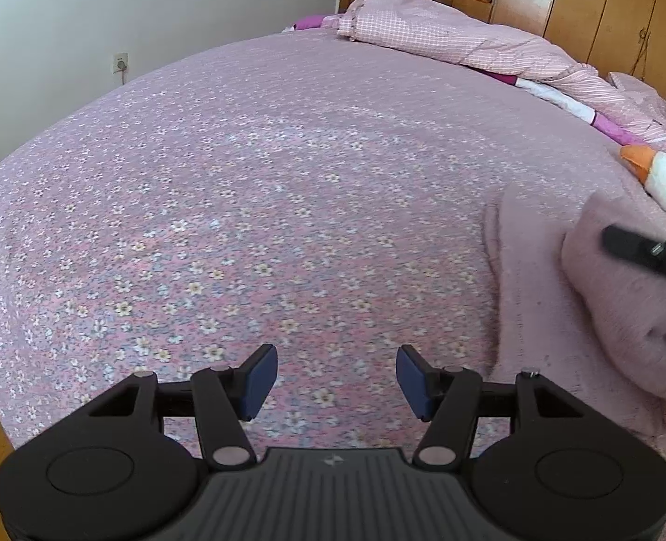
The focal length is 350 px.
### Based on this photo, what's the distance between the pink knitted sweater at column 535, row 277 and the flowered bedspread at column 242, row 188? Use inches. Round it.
11 in

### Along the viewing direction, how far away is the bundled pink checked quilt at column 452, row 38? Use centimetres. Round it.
81 cm

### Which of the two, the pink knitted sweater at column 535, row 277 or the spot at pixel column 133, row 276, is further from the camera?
The pink knitted sweater at column 535, row 277

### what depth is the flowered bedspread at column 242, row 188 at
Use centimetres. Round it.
30 cm

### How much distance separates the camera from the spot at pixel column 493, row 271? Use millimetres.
275 mm

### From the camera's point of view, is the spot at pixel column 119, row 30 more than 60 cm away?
Yes

